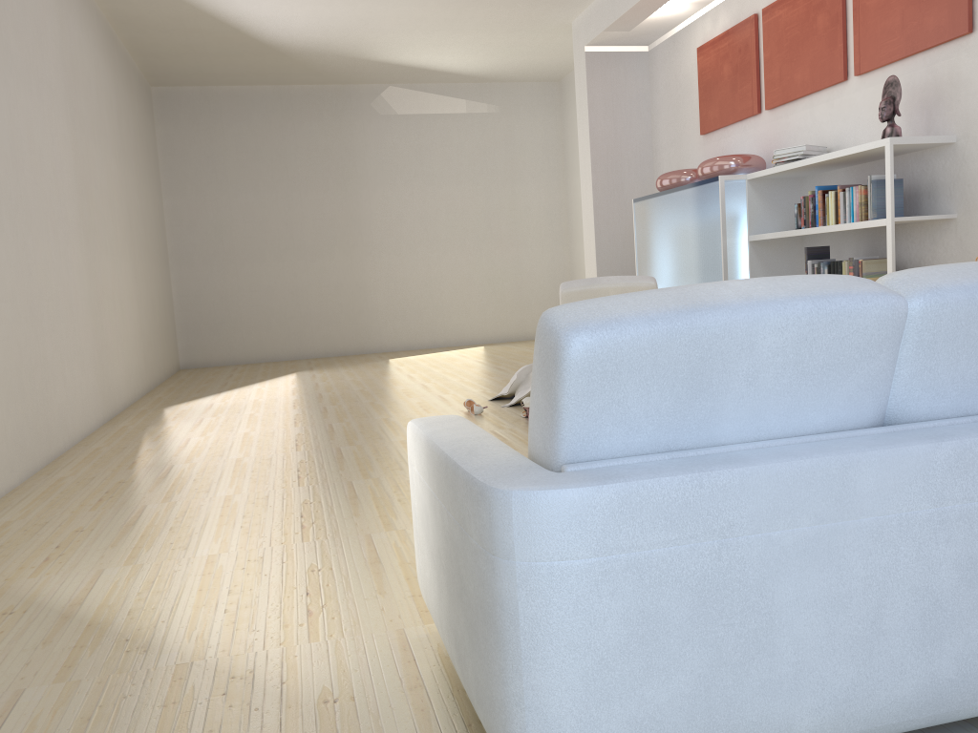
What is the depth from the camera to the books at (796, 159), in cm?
615.2
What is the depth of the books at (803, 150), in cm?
615.5
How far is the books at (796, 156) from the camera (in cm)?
615.8
